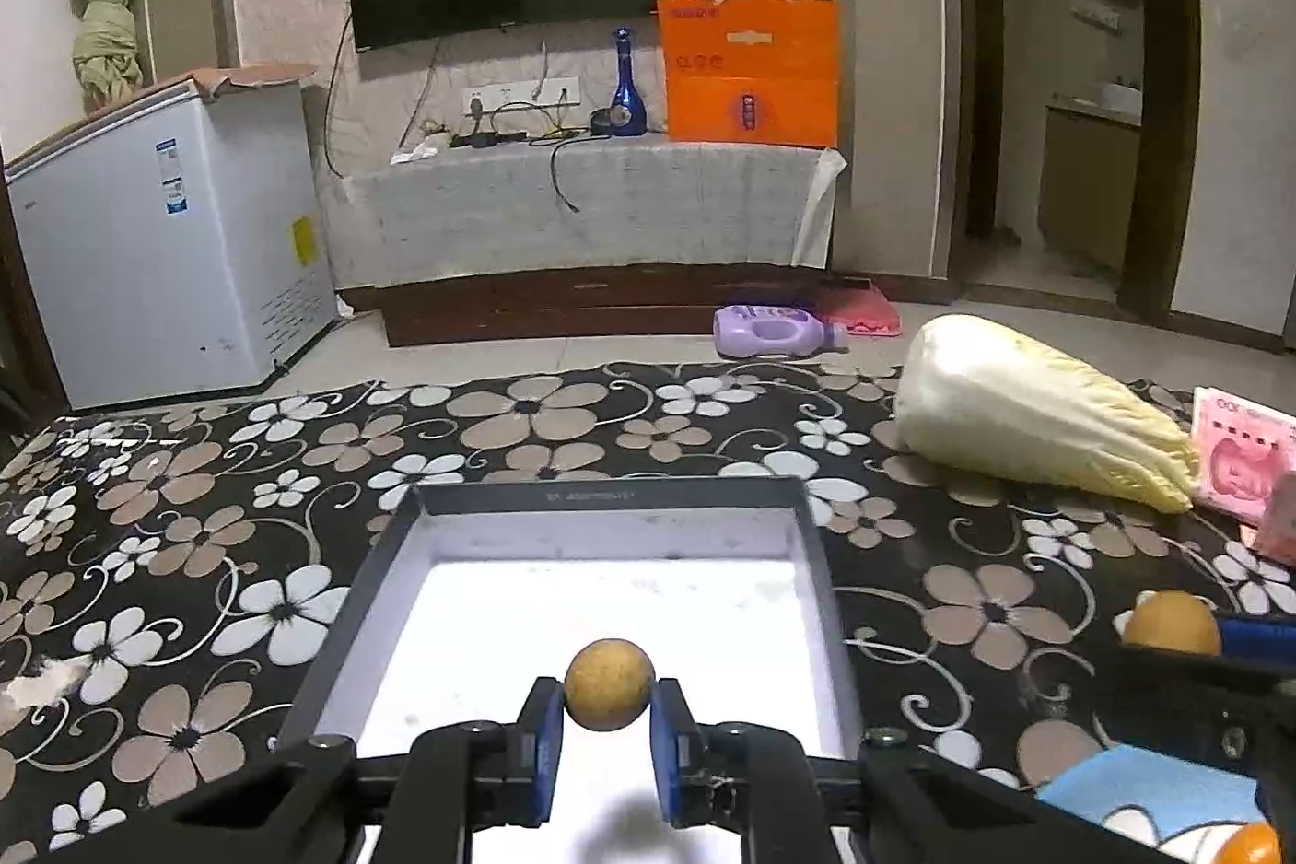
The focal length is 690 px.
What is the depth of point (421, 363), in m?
1.717
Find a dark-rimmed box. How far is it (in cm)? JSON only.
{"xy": [822, 621], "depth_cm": 23.4}
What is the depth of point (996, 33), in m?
2.178
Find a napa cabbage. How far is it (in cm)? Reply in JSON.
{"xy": [1033, 418], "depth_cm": 31.0}
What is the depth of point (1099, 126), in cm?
203.9
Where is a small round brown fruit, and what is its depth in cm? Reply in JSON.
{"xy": [610, 685], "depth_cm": 15.6}
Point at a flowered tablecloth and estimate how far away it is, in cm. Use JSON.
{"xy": [149, 547], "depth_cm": 35.0}
